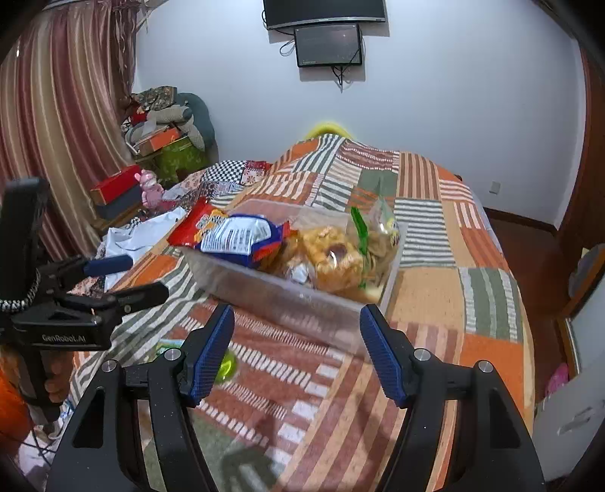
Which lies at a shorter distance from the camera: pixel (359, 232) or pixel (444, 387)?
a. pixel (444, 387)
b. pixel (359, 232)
a
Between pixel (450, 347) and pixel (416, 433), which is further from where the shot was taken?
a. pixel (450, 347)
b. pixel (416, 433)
a
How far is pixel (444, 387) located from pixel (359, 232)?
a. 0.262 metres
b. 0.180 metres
b
